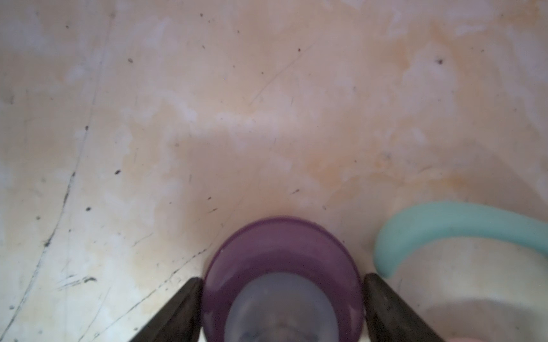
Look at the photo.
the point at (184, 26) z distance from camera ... 0.098 m
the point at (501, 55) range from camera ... 0.090 m
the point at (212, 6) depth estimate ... 0.097 m
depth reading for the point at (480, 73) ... 0.091 m
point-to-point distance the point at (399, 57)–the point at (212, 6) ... 0.085 m
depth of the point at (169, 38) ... 0.098 m
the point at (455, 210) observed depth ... 0.093 m
